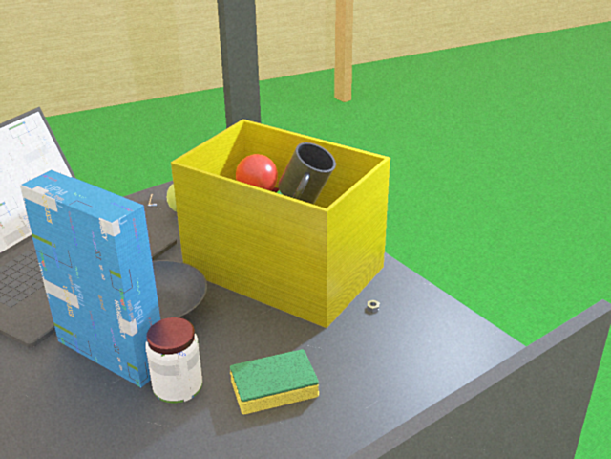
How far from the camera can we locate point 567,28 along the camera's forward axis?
447.3cm

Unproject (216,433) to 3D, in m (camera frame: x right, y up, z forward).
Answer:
(-0.122, -0.279, 1.005)

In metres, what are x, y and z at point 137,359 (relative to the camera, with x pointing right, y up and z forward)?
(-0.240, -0.185, 1.053)

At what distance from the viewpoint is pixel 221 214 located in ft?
3.939

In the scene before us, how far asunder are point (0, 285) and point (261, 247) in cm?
47.1

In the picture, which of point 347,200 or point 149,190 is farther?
point 149,190

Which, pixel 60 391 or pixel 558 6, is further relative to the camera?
pixel 558 6

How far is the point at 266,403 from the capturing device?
103.4 centimetres

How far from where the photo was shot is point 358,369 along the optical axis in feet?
3.634

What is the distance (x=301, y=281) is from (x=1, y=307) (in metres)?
0.505

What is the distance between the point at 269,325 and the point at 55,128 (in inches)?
96.76

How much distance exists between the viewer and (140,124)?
131.81 inches

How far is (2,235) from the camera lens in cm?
135.4

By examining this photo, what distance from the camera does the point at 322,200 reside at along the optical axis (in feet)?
4.363

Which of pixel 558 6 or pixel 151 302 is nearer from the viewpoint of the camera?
pixel 151 302

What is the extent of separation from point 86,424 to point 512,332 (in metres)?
1.410

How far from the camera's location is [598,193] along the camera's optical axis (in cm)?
277.4
